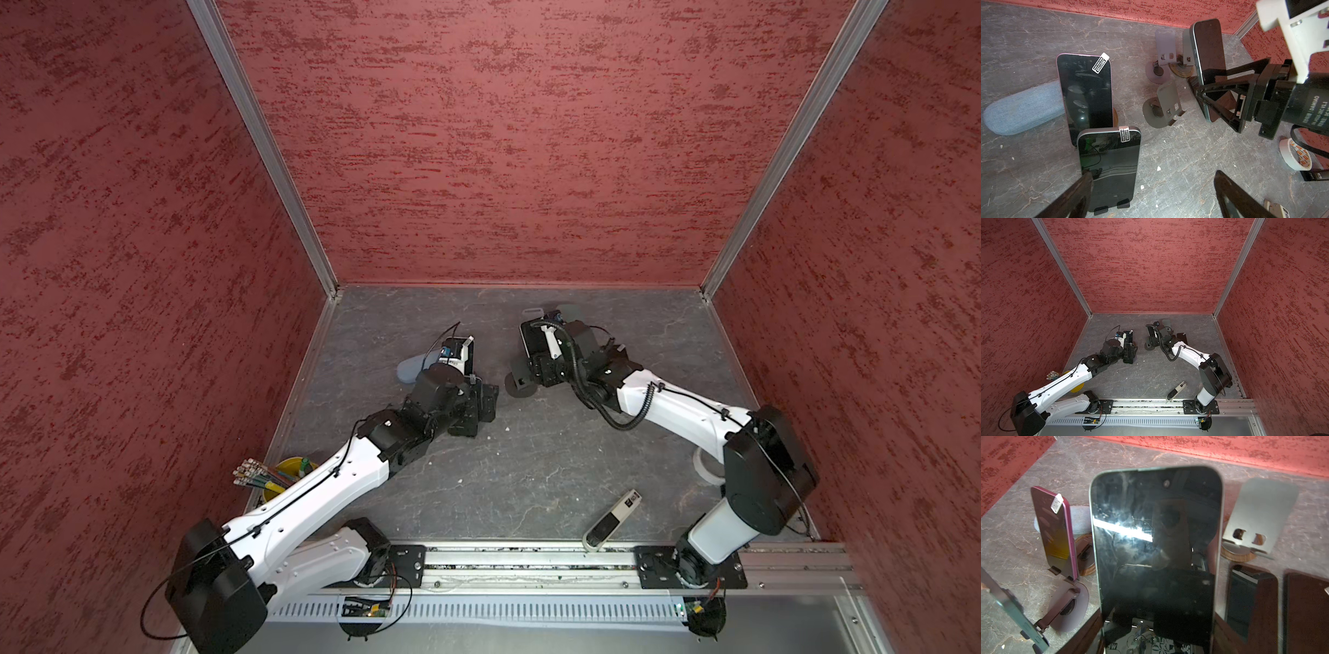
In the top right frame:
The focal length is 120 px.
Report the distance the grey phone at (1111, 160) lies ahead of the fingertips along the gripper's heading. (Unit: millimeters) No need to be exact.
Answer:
51
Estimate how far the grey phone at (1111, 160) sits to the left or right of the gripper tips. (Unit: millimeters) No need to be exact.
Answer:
left 53
